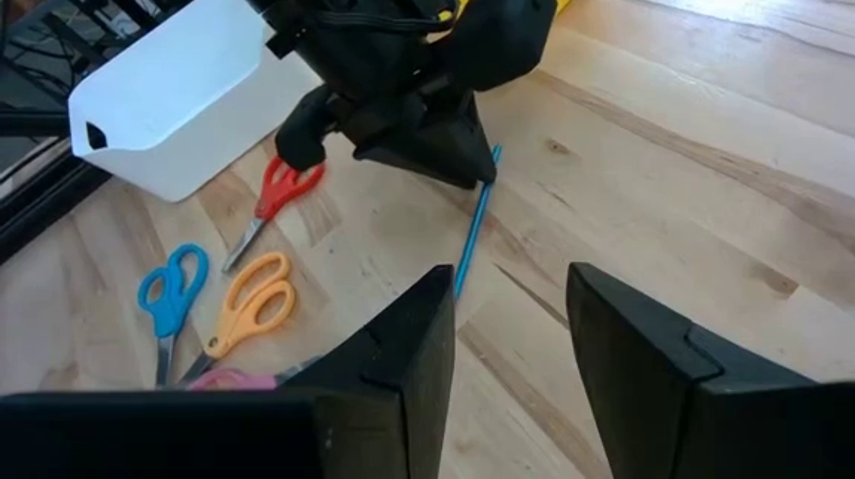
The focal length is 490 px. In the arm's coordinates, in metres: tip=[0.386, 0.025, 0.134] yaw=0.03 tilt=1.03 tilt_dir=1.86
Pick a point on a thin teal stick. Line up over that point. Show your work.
Thin teal stick: at (484, 194)
Going straight down, the gripper lands at: (624, 420)
Error right in the image ≈ -0.063 m
Error up in the image ≈ 0.142 m
Image right, in the arm's axes = (cos(yaw), sin(yaw)) = (cos(0.03), sin(0.03)) = (1.000, 0.030)
Image up, in the arm's axes = (-sin(yaw), cos(yaw)) = (-0.030, 1.000)
Move = error right · image right + error up · image up = -0.063 · (1.000, 0.030) + 0.142 · (-0.030, 1.000) = (-0.067, 0.140) m
New position = tip + move = (0.386, 0.025) + (-0.067, 0.140) = (0.319, 0.165) m
Distance to move = √((-0.067)² + 0.140²) = 0.155 m
Already lined up (within 0.02 m)? 0.155 ≥ 0.02, so no
